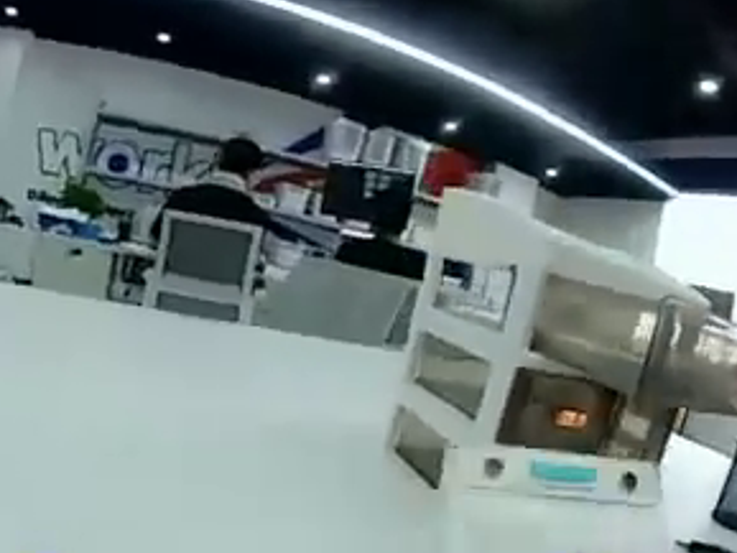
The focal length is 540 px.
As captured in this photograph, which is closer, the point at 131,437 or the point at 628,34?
the point at 131,437

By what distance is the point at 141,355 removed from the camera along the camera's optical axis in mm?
649

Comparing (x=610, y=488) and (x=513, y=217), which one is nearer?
(x=610, y=488)

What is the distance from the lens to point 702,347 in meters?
0.272

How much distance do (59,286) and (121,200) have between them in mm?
2705

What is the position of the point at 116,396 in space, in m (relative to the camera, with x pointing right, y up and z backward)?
(-0.245, -0.115, -0.475)

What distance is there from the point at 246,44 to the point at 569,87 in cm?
295.4

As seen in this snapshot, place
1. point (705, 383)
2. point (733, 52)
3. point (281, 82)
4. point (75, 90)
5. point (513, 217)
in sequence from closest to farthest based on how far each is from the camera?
point (705, 383), point (513, 217), point (733, 52), point (75, 90), point (281, 82)

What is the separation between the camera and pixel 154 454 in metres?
0.374

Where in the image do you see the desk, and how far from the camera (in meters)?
(202, 516), 0.306 meters

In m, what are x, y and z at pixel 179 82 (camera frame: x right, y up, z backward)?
(-1.852, 1.995, -4.961)

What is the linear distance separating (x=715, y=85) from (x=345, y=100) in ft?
12.138

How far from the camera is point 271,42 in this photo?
4.584 m

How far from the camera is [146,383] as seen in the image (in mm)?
539

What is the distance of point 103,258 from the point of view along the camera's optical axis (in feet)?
8.134

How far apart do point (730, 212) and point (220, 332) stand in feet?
17.800

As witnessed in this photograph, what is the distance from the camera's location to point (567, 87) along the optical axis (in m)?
4.196

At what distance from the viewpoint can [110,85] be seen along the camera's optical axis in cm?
465.8
